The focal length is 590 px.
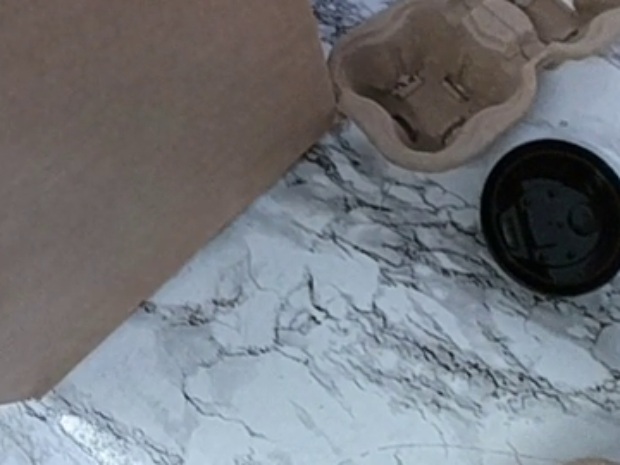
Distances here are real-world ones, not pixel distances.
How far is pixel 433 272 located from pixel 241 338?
0.374ft

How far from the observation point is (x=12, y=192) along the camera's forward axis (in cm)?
17.2

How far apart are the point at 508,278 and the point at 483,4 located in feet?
0.517

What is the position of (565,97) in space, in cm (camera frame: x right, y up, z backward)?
(16.4, 8.5, -34.9)

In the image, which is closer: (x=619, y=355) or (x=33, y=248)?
(x=33, y=248)

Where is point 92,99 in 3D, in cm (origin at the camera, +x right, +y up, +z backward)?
(-6.7, 4.2, -17.3)

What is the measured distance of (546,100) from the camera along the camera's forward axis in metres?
0.351

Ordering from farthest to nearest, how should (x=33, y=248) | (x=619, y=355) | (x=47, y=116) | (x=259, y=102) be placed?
(x=619, y=355), (x=259, y=102), (x=33, y=248), (x=47, y=116)

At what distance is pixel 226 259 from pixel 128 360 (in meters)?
0.086

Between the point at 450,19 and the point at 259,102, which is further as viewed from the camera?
the point at 450,19

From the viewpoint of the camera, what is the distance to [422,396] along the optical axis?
30.7 centimetres

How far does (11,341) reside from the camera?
0.243 metres

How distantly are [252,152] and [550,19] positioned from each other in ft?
0.742

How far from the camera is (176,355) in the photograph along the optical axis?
13.24 inches

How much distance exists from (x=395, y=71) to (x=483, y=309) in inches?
5.83

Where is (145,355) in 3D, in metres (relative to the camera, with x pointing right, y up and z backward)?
(-0.097, -0.074, -0.339)

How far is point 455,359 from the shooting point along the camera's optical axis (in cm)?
31.1

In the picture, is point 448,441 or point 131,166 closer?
point 131,166

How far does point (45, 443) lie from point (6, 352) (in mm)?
117

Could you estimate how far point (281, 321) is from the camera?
33.4 cm

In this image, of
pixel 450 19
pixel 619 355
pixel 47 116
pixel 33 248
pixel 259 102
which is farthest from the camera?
pixel 450 19

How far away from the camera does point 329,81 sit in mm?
308

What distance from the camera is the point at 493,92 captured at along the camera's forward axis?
1.054 feet
